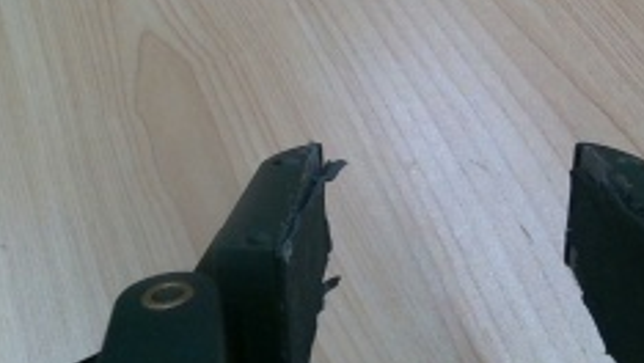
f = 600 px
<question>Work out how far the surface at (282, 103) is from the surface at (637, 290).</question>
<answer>roughly 14.7 cm</answer>
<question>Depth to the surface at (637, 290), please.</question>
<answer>roughly 7.5 cm</answer>
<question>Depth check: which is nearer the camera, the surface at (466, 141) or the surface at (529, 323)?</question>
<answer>the surface at (529, 323)</answer>
